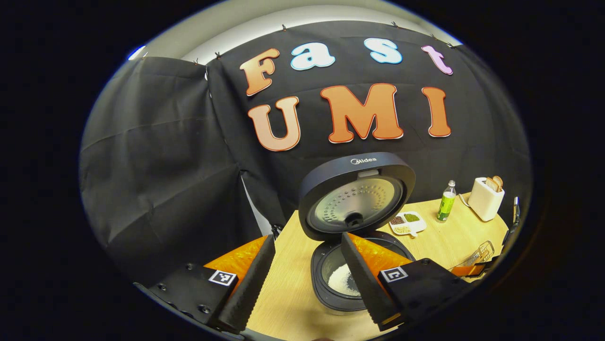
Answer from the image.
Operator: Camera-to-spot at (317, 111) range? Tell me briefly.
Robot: Somewhere near 0.688 m.
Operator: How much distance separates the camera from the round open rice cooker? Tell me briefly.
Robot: It's roughly 0.313 m from the lens.
